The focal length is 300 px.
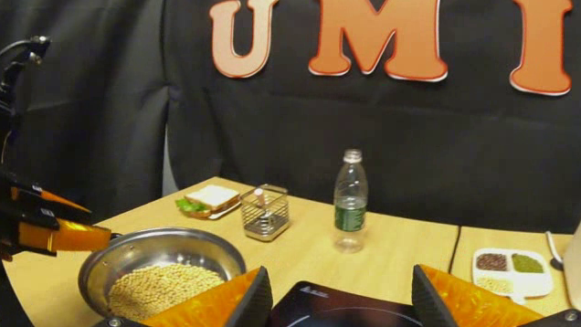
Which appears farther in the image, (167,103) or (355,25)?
(167,103)

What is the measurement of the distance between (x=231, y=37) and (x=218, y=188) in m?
0.474

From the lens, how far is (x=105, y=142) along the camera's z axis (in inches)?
38.14

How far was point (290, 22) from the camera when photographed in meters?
0.638

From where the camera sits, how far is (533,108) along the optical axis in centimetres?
42.2

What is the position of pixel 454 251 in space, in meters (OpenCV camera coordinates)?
(0.316, 0.208, 0.492)

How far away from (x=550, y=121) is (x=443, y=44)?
0.954 feet

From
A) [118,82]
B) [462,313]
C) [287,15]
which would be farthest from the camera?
[118,82]

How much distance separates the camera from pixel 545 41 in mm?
357

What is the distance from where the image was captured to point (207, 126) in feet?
3.045

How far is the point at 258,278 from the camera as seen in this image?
0.135m

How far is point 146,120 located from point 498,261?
1.140 m

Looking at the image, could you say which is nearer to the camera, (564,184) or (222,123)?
(564,184)

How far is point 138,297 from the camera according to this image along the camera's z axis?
344mm

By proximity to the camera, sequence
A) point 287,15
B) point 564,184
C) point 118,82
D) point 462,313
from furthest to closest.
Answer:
1. point 118,82
2. point 287,15
3. point 564,184
4. point 462,313

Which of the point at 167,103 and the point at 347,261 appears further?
the point at 167,103

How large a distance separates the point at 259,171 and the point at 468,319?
0.791 m

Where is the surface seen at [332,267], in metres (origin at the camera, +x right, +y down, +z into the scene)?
(0.069, 0.216, 0.501)

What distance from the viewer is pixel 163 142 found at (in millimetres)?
998

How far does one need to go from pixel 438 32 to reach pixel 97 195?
50.42 inches

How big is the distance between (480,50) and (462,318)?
1.869 ft

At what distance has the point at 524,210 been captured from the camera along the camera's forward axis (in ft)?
1.627

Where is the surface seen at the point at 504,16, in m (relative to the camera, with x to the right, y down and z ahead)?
(0.408, -0.326, 0.387)
